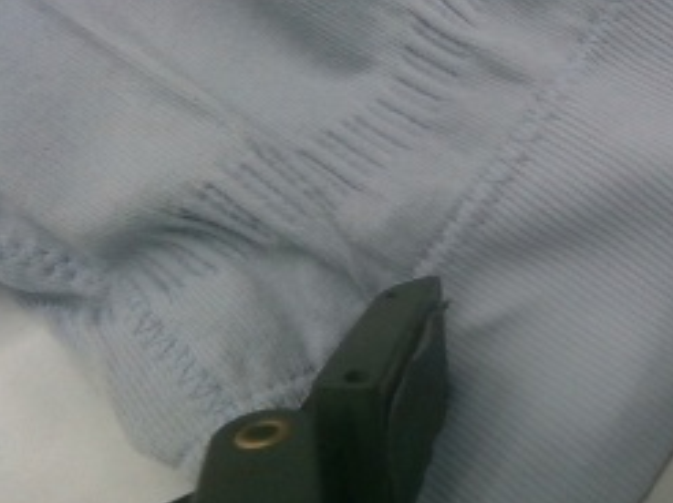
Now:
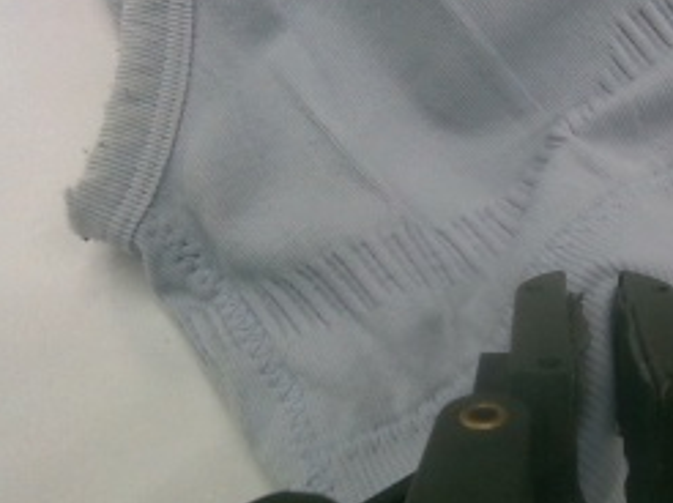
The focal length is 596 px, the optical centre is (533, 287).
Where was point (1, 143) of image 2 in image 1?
out of view
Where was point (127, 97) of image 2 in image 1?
out of view
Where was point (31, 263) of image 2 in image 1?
out of view
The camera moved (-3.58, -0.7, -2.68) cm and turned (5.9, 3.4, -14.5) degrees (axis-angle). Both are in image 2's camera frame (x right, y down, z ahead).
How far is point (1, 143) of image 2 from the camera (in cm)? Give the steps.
Match in image 1: out of view, so can't triangulate
Estimated depth ≈ 15.0 cm
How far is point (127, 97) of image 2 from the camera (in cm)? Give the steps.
Match in image 1: out of view, so can't triangulate
Estimated depth ≈ 12.6 cm
